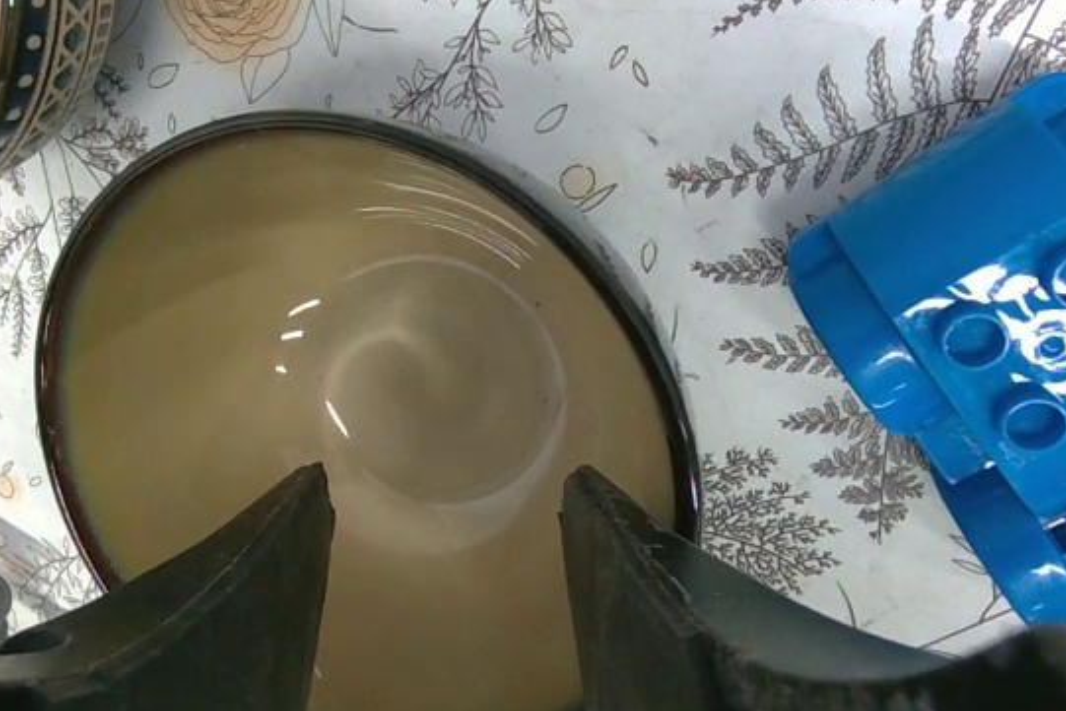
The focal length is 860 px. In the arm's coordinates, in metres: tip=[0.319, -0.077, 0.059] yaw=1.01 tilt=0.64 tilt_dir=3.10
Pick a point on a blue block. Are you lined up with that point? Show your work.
Blue block: at (1065, 373)
Going straight down, the gripper lands at: (518, 403)
Offset right in the picture ≈ 0.093 m
Offset up in the picture ≈ 0.025 m
Picture right, in the arm's axes = (cos(yaw), sin(yaw)) = (cos(1.01), sin(1.01)) = (0.532, 0.847)
Picture up, in the arm's axes = (-sin(yaw), cos(yaw)) = (-0.847, 0.532)
Move = offset right × picture right + offset up × picture up = 0.093 × (0.532, 0.847) + 0.025 × (-0.847, 0.532) = (0.028, 0.092) m
New position = tip + move = (0.319, -0.077) + (0.028, 0.092) = (0.347, 0.015) m
Length of the move = √(0.028² + 0.092²) = 0.096 m
Lined up (within 0.02 m)? 0.096 ≥ 0.02, so no
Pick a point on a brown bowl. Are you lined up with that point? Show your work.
Brown bowl: at (375, 331)
Going straight down, the gripper lands at: (518, 403)
Offset right in the picture ≈ -0.035 m
Offset up in the picture ≈ 0.014 m
Picture right, in the arm's axes = (cos(yaw), sin(yaw)) = (cos(1.01), sin(1.01)) = (0.532, 0.847)
Picture up, in the arm's axes = (-sin(yaw), cos(yaw)) = (-0.847, 0.532)
Move = offset right × picture right + offset up × picture up = -0.035 × (0.532, 0.847) + 0.014 × (-0.847, 0.532) = (-0.030, -0.022) m
New position = tip + move = (0.319, -0.077) + (-0.030, -0.022) = (0.289, -0.099) m
Length of the move = √((-0.030)² + (-0.022)²) = 0.037 m
Lined up (within 0.02 m)? 0.037 ≥ 0.02, so no
